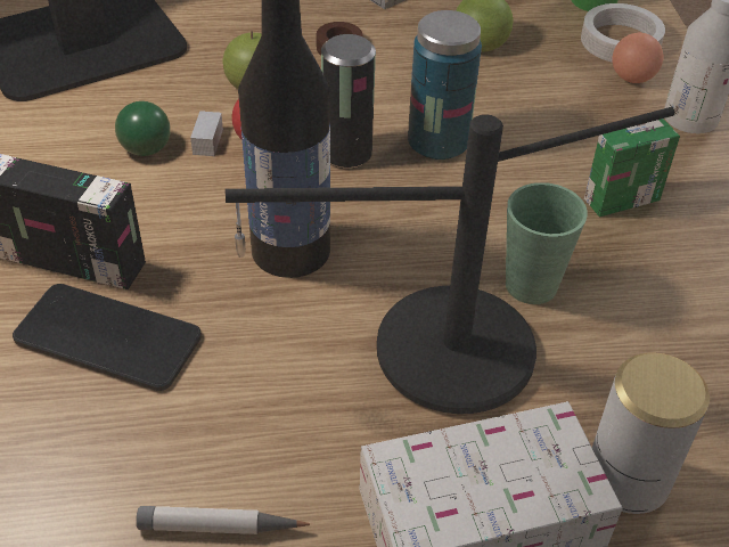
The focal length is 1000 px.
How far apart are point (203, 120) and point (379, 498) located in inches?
20.27

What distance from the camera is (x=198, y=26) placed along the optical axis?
4.035 ft

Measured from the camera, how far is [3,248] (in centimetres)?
93.3

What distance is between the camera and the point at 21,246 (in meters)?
0.922

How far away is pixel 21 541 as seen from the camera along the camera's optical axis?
0.742 metres

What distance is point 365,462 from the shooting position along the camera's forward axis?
731 mm

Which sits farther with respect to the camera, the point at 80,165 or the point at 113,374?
the point at 80,165

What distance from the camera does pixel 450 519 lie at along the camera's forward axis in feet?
2.280

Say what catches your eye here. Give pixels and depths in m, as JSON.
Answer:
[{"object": "block", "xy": [206, 133], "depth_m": 1.047}, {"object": "can", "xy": [649, 427], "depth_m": 0.689}, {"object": "jar", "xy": [443, 83], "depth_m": 0.986}, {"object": "marker", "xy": [211, 520], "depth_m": 0.740}]

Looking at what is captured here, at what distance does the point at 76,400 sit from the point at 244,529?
0.196 metres

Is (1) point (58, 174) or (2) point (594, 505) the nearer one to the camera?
(2) point (594, 505)

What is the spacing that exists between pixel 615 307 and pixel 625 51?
0.359 meters

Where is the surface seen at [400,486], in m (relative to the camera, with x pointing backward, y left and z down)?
(-0.712, -0.026, 0.151)

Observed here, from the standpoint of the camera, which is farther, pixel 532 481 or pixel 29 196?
pixel 29 196

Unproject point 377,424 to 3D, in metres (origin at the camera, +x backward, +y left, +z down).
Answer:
(-0.823, -0.011, 0.124)

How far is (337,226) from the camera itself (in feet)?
3.238

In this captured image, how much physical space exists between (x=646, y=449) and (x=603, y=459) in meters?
0.049

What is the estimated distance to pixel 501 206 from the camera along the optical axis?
1.012 meters
